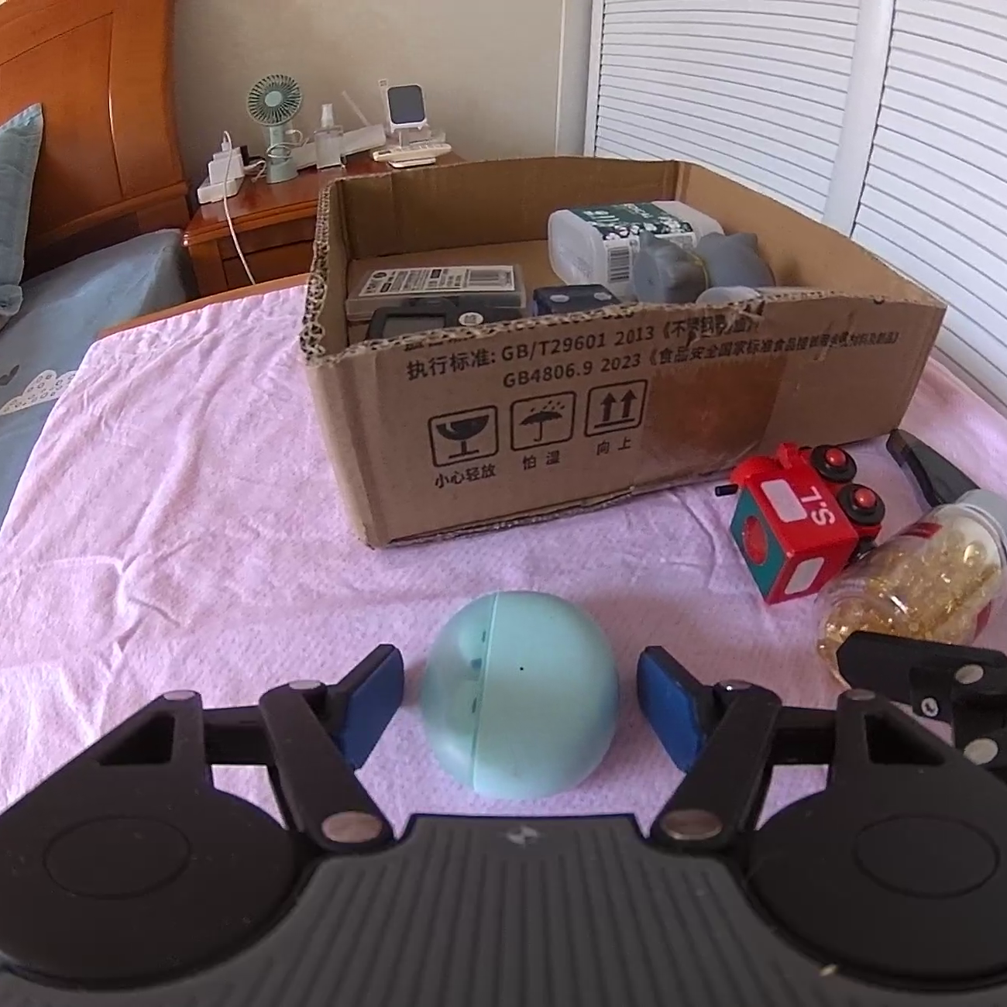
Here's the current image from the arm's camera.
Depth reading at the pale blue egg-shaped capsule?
4.9in
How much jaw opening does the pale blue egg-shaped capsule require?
1.9in
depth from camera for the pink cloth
8.2in
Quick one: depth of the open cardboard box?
7.2in
